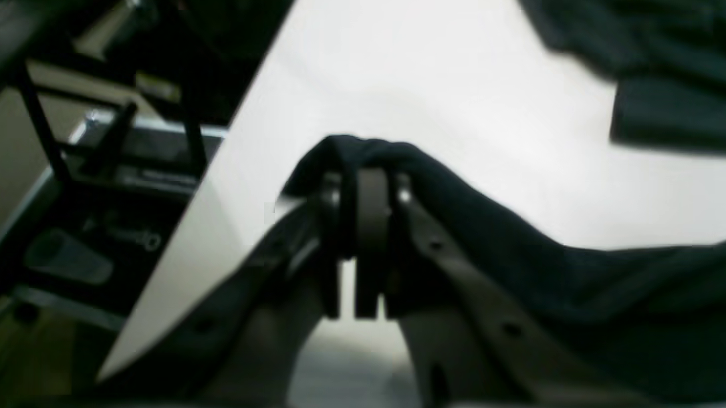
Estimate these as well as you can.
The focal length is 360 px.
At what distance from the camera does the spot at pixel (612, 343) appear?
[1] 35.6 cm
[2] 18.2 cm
2
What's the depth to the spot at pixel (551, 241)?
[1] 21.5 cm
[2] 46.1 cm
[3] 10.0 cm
1
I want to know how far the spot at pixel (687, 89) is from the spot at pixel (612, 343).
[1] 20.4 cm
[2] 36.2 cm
1
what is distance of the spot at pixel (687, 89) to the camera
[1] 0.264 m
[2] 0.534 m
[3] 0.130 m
1
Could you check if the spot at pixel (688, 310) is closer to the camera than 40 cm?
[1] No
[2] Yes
2
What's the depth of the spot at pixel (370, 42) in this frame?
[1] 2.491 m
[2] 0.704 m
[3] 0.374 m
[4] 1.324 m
3
